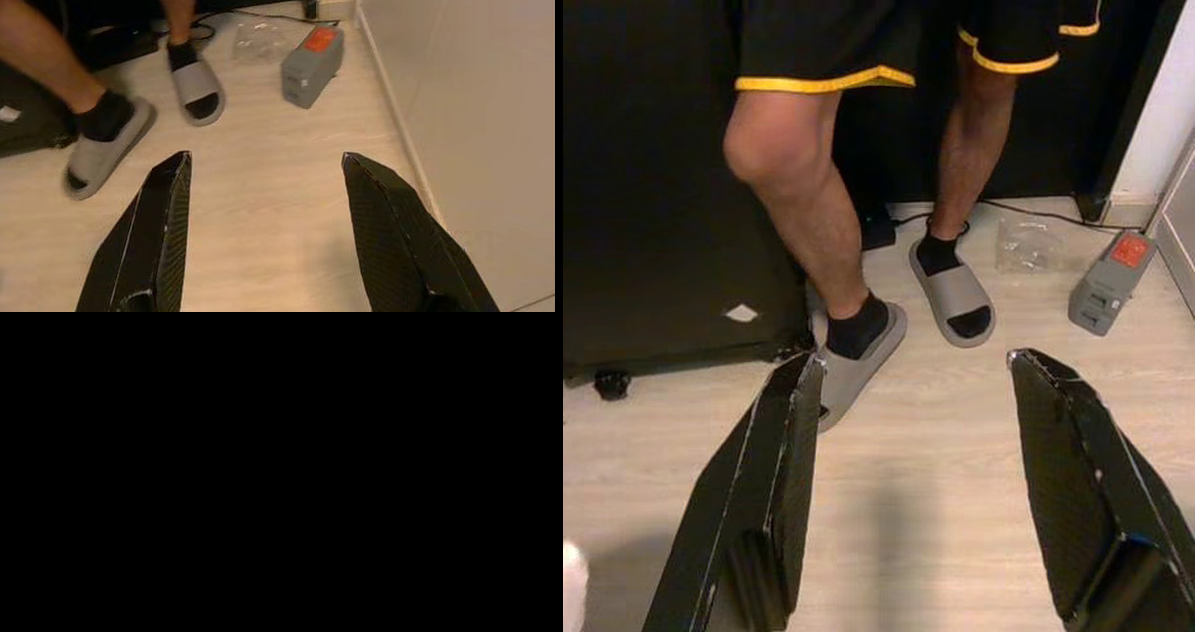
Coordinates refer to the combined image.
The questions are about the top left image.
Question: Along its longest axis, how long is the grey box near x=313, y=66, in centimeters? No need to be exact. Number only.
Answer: 20

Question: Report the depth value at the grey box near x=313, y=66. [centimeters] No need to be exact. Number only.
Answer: 90

